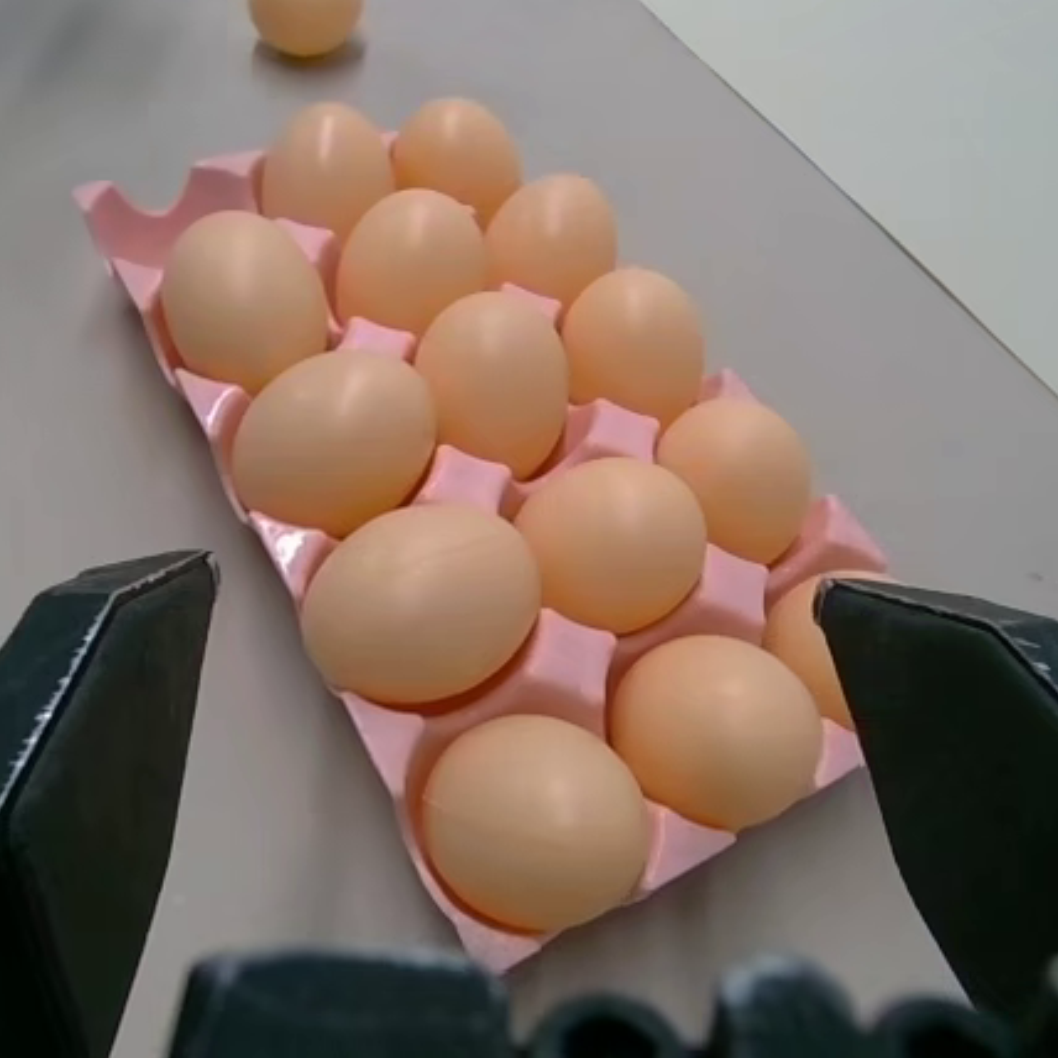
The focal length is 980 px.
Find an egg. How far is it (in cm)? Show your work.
Pixel: (532, 809)
Opposite edges: (483, 724), (581, 921)
Span in pixels = √((581 - 483)² + (921 - 724)²) = 220 px
Physical span ≈ 3.9 cm
Depth = focal length · physical span / span in pixels = 980 · 3.9 / 220 = 17.4 cm
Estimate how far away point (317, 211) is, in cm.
27.5
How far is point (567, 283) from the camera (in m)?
0.27
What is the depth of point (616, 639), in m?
0.21
